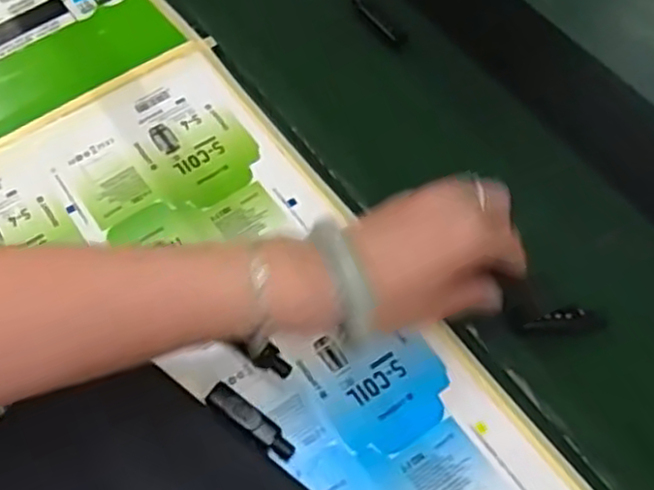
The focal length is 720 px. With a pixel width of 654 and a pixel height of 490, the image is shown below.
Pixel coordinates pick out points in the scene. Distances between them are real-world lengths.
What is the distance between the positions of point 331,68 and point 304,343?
26.6cm

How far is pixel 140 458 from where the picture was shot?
382mm

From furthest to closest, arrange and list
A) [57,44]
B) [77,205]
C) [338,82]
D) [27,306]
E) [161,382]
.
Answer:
[338,82], [57,44], [77,205], [161,382], [27,306]

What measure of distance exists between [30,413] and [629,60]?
20.18 inches

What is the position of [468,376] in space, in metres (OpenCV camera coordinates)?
(0.081, 0.076, 0.438)

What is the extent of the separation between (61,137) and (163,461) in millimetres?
241

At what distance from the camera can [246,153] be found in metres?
0.498

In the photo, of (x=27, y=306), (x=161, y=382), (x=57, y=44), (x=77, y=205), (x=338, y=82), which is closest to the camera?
(x=27, y=306)

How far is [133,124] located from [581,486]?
14.11 inches

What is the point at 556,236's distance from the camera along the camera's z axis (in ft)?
1.919

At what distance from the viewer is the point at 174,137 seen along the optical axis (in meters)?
0.499

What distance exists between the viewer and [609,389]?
572 mm

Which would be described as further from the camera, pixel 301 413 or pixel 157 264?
pixel 301 413

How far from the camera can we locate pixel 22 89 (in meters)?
0.506

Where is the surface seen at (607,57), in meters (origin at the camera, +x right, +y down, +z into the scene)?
(0.218, -0.148, 0.599)

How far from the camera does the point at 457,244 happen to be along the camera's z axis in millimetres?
365

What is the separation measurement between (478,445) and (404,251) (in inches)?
5.14

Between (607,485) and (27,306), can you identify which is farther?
(607,485)

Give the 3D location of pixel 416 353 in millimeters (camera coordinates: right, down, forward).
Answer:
(52, 64, 441)

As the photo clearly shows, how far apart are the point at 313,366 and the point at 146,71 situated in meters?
0.253

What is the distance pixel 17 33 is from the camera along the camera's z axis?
53.3cm

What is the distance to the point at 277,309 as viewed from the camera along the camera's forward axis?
1.132ft

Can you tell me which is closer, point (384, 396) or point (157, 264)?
point (157, 264)
